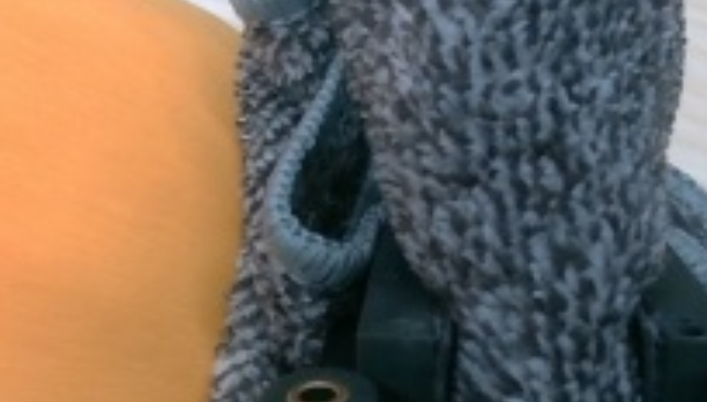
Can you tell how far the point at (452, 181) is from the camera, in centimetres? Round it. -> about 7 cm
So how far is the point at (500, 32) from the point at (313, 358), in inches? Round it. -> about 2 in
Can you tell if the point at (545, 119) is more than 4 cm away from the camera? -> yes
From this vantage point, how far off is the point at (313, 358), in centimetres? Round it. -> about 9 cm
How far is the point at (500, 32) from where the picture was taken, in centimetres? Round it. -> about 7 cm
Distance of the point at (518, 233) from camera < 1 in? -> no
